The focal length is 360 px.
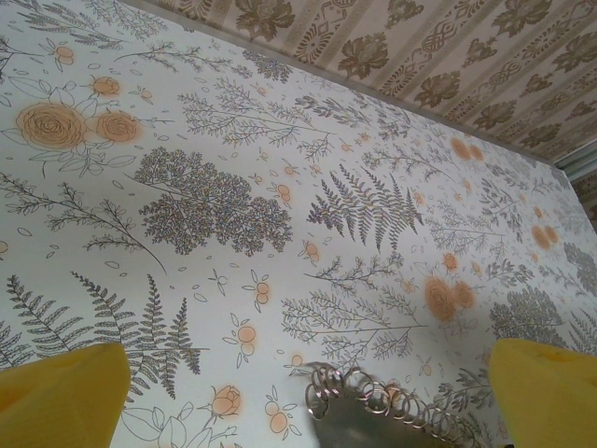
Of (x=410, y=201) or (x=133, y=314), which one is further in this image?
(x=410, y=201)

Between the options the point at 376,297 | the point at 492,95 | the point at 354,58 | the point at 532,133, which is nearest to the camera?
the point at 376,297

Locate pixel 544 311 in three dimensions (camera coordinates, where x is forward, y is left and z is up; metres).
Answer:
(0.462, -0.312, -0.111)

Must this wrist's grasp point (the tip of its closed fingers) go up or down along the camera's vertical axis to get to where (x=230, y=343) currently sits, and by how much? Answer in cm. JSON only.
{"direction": "down", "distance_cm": 4.7}

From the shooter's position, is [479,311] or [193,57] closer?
[193,57]

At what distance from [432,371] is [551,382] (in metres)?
0.28

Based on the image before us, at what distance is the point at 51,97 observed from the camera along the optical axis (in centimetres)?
26.1

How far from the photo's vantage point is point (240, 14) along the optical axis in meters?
0.40

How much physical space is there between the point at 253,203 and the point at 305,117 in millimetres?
137

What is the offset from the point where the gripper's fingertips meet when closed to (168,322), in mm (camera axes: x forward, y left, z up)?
(140, 88, -29)

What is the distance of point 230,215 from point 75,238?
109mm

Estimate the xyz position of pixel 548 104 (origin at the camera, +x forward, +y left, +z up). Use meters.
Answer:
(0.600, -0.411, 0.201)

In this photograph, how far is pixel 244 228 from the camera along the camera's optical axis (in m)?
0.29

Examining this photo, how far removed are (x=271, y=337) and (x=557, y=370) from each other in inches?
8.43

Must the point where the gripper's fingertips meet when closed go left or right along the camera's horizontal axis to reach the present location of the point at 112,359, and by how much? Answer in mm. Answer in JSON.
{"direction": "left", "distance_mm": 48}

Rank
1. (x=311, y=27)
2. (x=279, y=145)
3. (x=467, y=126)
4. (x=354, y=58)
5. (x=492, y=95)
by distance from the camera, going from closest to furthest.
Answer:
(x=279, y=145), (x=311, y=27), (x=354, y=58), (x=492, y=95), (x=467, y=126)

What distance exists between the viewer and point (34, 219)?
22.2cm

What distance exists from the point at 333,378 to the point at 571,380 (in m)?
0.23

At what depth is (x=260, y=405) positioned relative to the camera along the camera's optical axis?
240 mm

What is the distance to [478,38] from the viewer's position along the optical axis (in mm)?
467

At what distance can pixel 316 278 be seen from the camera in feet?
1.01

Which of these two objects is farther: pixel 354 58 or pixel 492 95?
pixel 492 95

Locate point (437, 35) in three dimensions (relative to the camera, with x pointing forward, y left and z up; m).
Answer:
(0.455, -0.171, 0.240)

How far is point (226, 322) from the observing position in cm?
25.3

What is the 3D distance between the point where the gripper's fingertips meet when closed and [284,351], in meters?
0.18

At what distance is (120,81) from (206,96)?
0.07 meters

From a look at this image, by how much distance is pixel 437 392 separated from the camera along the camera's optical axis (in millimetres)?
318
